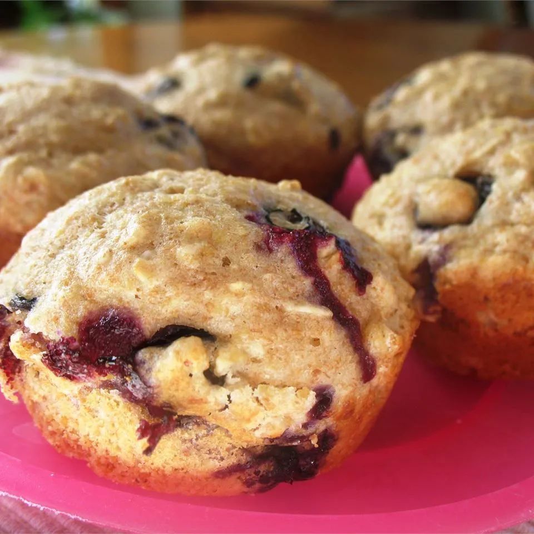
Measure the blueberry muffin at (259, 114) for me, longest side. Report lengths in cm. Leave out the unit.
6.6
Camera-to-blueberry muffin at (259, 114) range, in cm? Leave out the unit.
29.3
